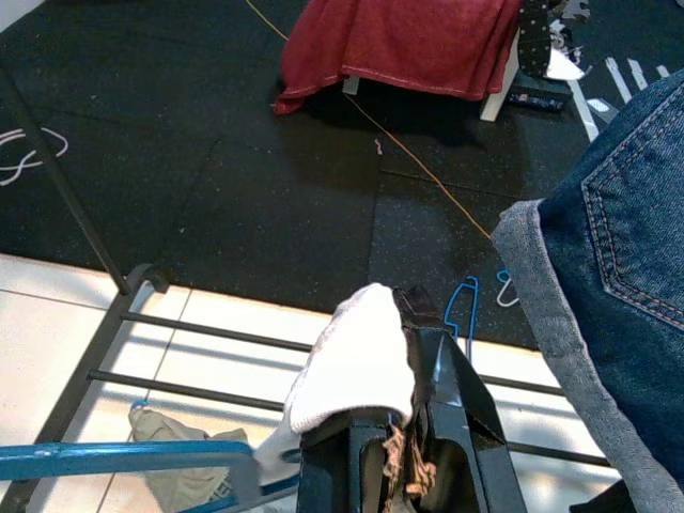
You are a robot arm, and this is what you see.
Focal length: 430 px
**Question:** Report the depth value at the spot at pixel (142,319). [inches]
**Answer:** The depth of the spot at pixel (142,319) is 30.7 inches.

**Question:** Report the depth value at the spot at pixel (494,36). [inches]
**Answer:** The depth of the spot at pixel (494,36) is 40.4 inches.

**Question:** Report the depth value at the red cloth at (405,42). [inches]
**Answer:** The depth of the red cloth at (405,42) is 41.6 inches.

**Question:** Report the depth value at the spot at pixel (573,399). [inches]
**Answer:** The depth of the spot at pixel (573,399) is 10.2 inches.

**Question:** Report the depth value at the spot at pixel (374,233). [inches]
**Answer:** The depth of the spot at pixel (374,233) is 42.3 inches.

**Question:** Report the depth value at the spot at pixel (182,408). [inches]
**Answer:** The depth of the spot at pixel (182,408) is 31.1 inches.

